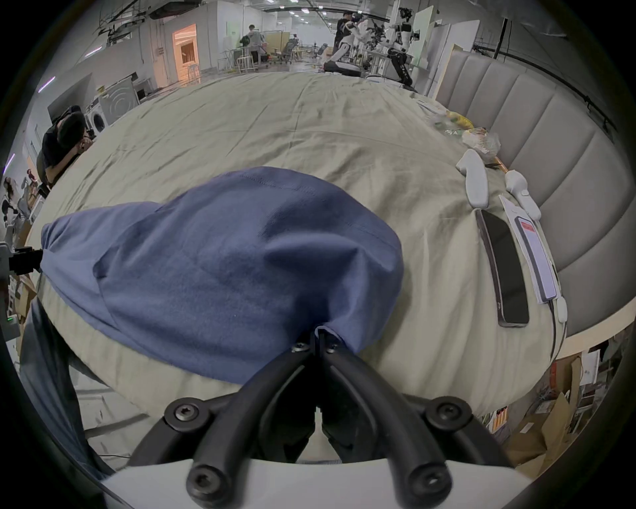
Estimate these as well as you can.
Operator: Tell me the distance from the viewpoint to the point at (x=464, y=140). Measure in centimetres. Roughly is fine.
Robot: 33 centimetres
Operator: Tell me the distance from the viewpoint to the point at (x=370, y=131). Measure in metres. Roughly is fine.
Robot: 0.27 metres
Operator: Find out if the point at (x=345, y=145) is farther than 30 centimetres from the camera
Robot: no
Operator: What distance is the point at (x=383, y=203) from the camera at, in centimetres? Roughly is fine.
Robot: 18 centimetres
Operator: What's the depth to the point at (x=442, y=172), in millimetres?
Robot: 238 millimetres
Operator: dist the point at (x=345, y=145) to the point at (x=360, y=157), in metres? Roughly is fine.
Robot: 0.03 metres
